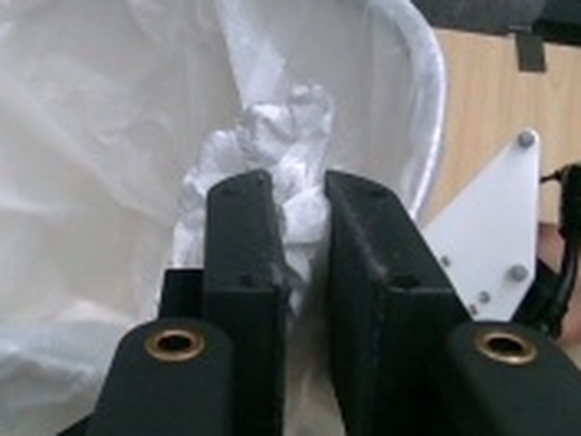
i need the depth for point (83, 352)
16.7 cm, roughly.
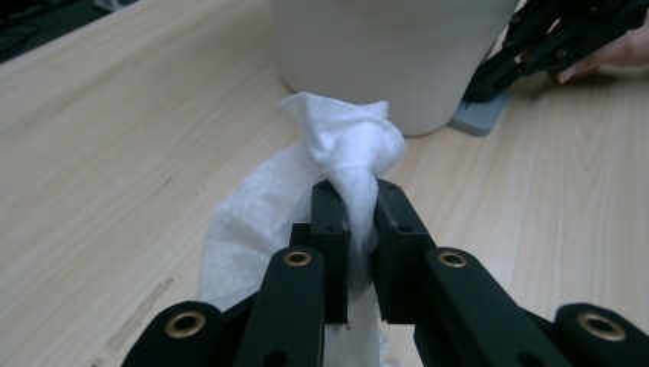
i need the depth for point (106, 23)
39.3 cm, roughly.
